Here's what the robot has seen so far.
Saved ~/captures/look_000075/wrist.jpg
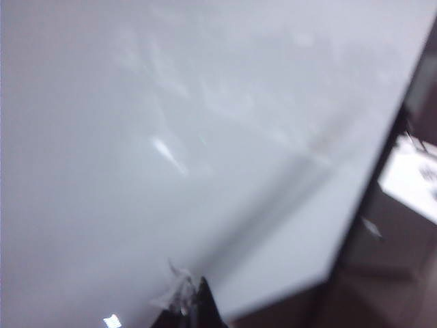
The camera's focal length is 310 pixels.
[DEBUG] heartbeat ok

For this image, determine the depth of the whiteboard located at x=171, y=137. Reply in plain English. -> Maybe 38.9 cm.
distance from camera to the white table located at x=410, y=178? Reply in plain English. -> I'd estimate 132.7 cm.
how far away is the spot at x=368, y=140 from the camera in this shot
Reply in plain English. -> Around 63.3 cm.
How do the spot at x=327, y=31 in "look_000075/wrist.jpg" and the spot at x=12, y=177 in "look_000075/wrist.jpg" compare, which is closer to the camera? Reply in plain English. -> The spot at x=12, y=177 in "look_000075/wrist.jpg", by the look of it.
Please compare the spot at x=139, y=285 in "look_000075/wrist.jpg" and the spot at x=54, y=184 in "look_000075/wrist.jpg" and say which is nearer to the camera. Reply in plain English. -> Looks like the spot at x=54, y=184 in "look_000075/wrist.jpg".
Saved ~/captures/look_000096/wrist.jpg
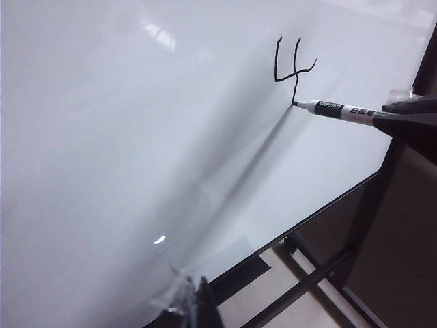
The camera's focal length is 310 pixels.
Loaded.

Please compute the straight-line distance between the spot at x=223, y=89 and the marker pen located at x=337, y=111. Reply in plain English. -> Estimated: 11.7 cm.
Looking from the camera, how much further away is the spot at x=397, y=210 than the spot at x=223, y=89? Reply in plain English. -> It's 107.9 cm deeper.
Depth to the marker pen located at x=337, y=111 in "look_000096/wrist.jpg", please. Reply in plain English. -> Approximately 30.7 cm.
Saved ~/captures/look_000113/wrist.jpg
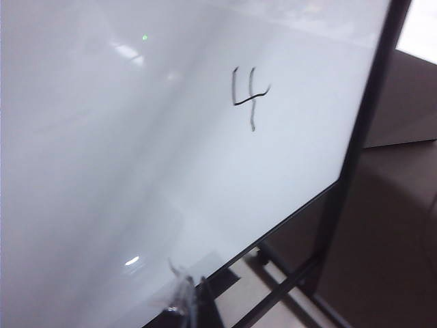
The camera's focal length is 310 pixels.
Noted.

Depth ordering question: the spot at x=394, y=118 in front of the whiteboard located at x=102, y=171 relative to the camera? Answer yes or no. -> no
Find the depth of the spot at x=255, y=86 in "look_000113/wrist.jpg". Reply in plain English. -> The depth is 35.8 cm.
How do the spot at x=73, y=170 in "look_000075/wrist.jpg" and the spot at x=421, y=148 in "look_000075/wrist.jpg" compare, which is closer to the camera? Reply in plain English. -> The spot at x=73, y=170 in "look_000075/wrist.jpg" sits closer.
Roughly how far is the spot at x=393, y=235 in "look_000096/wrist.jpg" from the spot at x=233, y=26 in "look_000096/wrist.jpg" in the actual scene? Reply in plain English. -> The distance is about 130.1 cm.
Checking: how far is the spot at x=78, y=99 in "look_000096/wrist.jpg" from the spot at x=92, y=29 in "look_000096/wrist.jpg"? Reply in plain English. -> My estimate is 4.7 cm.
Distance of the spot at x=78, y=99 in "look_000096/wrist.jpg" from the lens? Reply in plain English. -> That's 21.4 cm.
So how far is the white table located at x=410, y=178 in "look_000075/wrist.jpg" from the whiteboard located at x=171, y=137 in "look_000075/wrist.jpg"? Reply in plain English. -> About 127.5 cm apart.
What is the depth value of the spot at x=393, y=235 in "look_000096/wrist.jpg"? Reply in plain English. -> I'd estimate 128.0 cm.
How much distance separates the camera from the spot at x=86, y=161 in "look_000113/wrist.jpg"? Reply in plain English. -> I'd say 27.0 cm.
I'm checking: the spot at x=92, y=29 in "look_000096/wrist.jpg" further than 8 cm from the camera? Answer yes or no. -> yes
